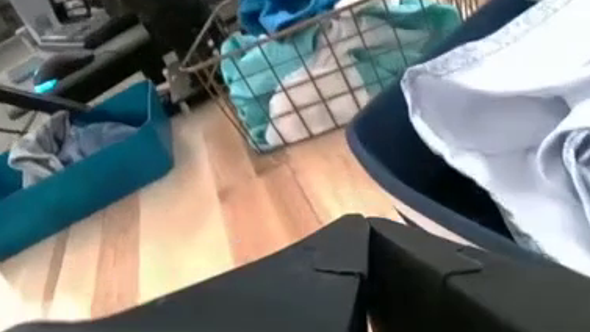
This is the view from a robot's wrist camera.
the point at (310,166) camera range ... 0.479 m.
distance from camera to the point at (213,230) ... 0.463 m.
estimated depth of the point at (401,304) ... 0.074 m.
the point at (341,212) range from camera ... 0.401 m.
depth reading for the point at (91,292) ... 0.466 m.
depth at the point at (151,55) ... 1.033 m.
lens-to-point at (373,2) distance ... 0.462 m.
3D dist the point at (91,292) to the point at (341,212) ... 0.242 m.
